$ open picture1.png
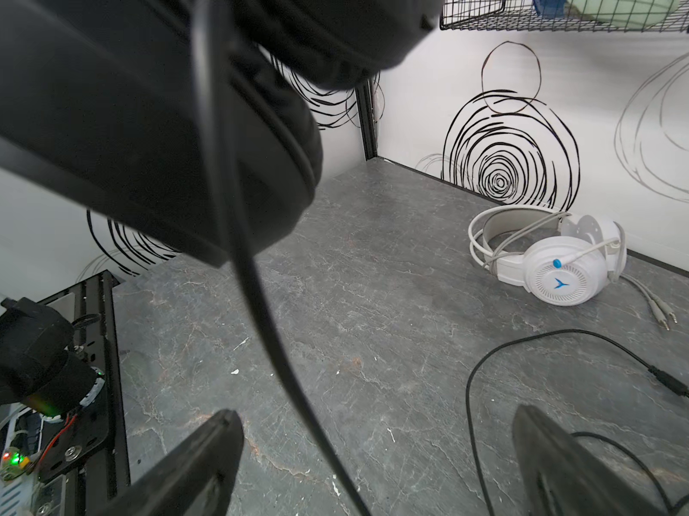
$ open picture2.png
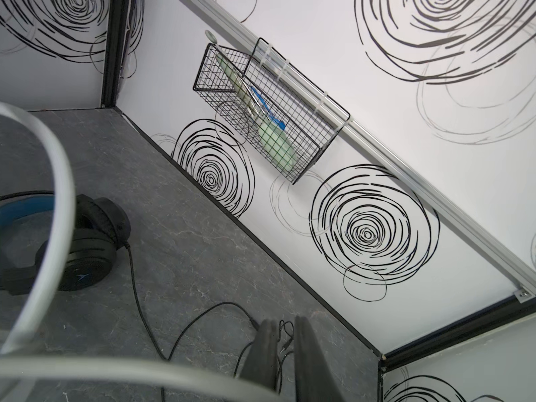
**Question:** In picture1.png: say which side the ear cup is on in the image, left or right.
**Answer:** Right

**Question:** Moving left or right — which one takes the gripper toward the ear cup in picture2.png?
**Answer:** Left

